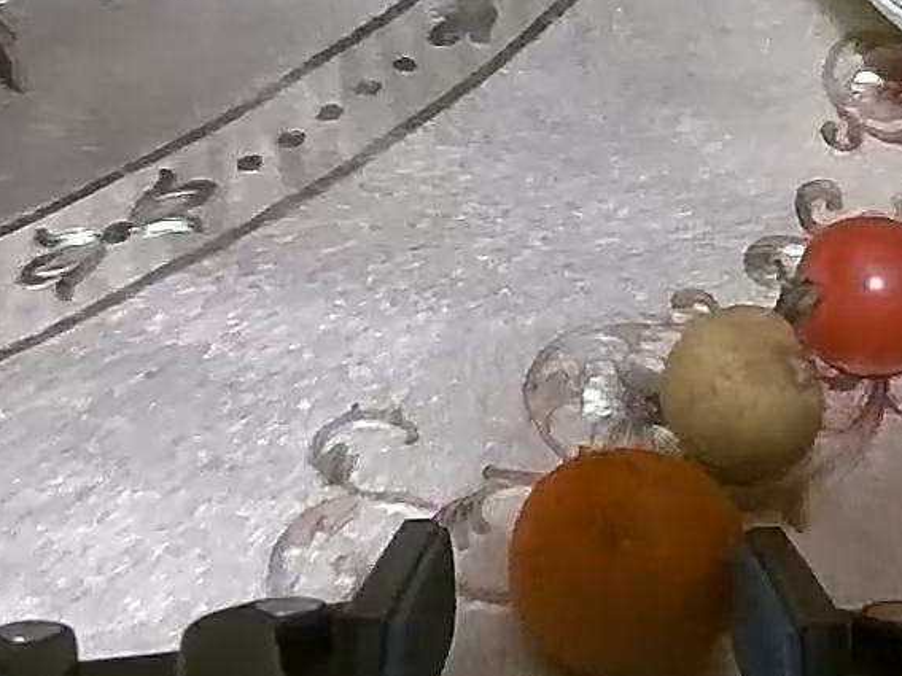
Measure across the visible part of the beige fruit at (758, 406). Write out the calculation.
Actual size ≈ 2.9 cm
Edges: (678, 336), (812, 454)
Apparent size = √((812 − 678)² + (454 − 336)²) = 179 px
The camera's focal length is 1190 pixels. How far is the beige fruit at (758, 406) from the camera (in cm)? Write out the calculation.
Depth = focal length × actual size / apparent size = 1190 × 2.9 / 179 = 19.3 cm
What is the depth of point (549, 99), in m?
0.25
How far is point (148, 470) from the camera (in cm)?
19.3
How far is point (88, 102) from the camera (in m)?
0.24
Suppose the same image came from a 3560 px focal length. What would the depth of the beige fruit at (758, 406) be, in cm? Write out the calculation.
Depth = focal length × actual size / apparent size = 3560 × 2.9 / 179 = 57.7 cm
